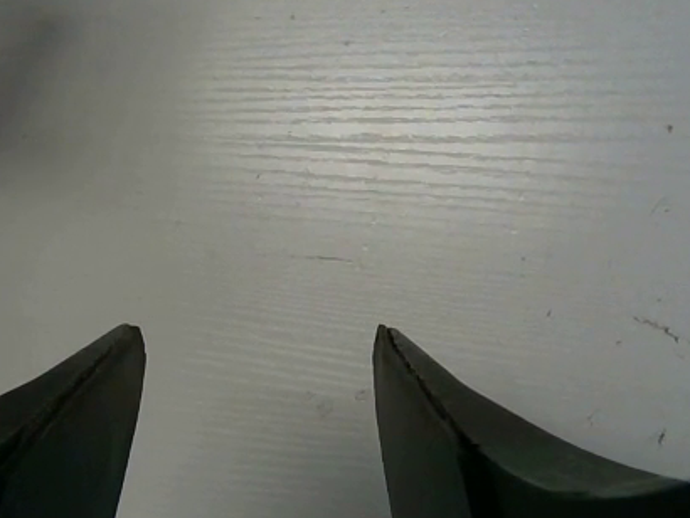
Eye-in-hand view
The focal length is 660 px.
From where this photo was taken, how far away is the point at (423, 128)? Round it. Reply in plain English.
About 24 cm.
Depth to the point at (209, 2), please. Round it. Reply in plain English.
About 26 cm.
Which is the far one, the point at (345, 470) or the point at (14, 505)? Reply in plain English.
That would be the point at (345, 470).
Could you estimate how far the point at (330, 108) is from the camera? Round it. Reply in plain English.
Maybe 25 cm.
